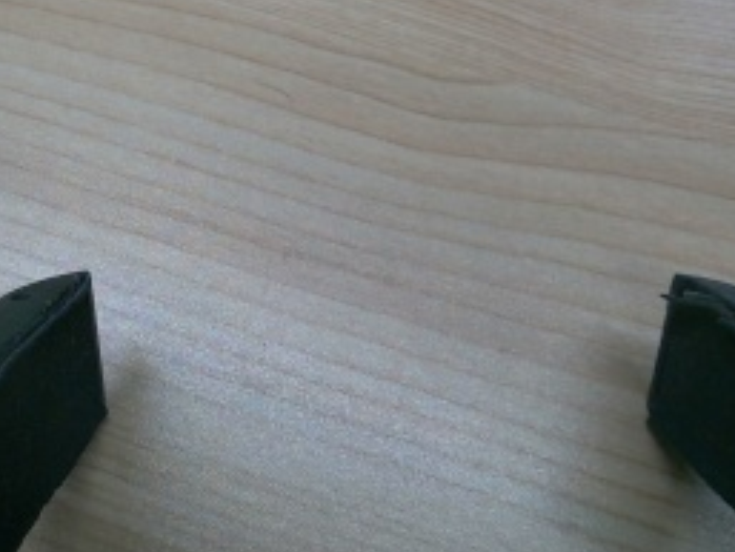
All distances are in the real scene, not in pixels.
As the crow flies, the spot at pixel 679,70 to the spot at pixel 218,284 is 10.4 centimetres.
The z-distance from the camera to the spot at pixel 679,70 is 13.3 centimetres.
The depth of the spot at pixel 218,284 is 10.7 centimetres.
